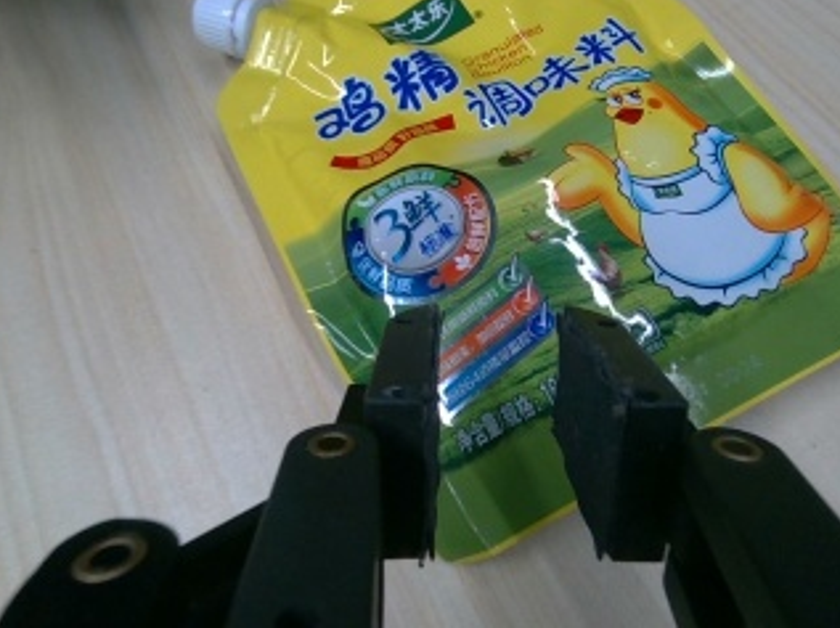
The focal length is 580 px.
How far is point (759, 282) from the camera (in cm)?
13.8
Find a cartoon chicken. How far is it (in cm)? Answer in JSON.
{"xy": [698, 197], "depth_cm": 14.5}
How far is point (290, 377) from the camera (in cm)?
15.8
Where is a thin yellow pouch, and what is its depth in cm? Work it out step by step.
Position in the image: (518, 157)
Endpoints: (313, 319), (741, 75)
Span in the image = sqrt((741 - 313)**2 + (319 - 75)**2) = 493 px
Real span ~ 14.3 cm
Distance from the camera = focal length * real span / span in the image = 580 * 14.3 / 493 = 16.8 cm
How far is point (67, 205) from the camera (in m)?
0.187
